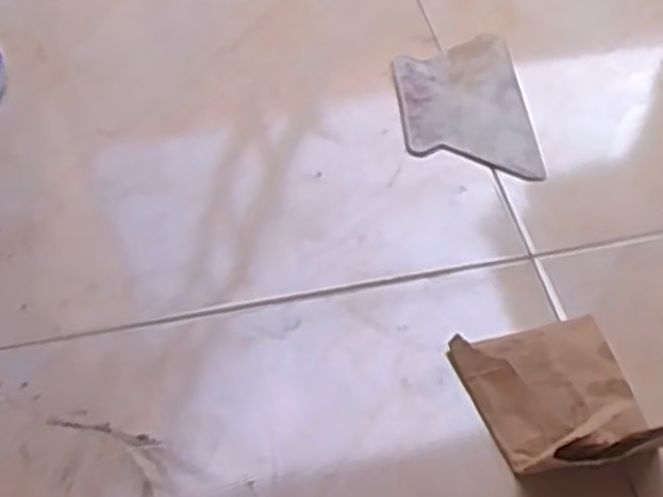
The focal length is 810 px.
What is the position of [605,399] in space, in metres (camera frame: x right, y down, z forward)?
(0.215, 0.119, 0.617)

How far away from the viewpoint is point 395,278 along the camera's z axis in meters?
0.70

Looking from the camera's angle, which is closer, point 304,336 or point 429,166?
point 304,336

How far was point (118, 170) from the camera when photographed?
0.76 metres

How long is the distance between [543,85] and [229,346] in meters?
0.43

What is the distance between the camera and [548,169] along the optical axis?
769mm

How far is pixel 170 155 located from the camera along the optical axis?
77.1 cm

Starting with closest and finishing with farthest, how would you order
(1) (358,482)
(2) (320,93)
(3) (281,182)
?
1. (1) (358,482)
2. (3) (281,182)
3. (2) (320,93)

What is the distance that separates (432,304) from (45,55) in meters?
0.47

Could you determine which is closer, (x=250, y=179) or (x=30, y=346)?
(x=30, y=346)

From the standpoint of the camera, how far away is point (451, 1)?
917mm

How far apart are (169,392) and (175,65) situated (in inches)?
14.59

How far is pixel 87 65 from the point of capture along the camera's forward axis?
84.0 centimetres

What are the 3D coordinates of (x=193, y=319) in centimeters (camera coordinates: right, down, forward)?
(-11.3, 5.9, 67.1)

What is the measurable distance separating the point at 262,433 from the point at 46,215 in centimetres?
28.0

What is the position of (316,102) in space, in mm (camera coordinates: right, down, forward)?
(-15, -148, 823)

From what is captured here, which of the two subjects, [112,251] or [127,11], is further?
[127,11]

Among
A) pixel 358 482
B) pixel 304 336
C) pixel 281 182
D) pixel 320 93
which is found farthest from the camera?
pixel 320 93

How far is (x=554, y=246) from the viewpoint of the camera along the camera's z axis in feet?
2.33

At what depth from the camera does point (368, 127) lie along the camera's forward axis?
0.80m

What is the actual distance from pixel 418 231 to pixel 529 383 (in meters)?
0.18

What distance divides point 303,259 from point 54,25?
1.288 feet

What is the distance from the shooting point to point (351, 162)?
2.537ft
